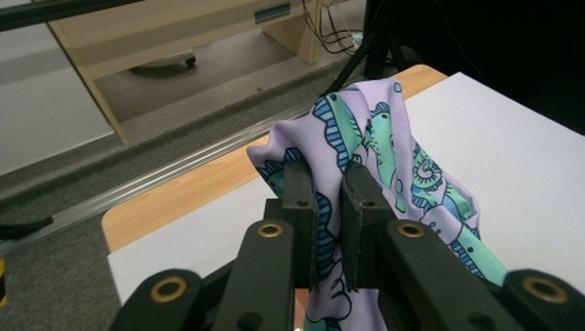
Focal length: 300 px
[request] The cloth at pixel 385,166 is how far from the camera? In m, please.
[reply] The cloth at pixel 385,166 sits about 0.118 m away.
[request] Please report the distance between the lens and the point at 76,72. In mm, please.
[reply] About 1135 mm from the camera.
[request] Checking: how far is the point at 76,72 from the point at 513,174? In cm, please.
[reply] approx 140.8 cm
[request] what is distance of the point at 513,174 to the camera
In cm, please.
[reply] Depth: 50.6 cm.
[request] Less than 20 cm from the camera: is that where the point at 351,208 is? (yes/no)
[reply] yes
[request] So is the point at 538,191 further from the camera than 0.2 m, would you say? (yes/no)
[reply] yes
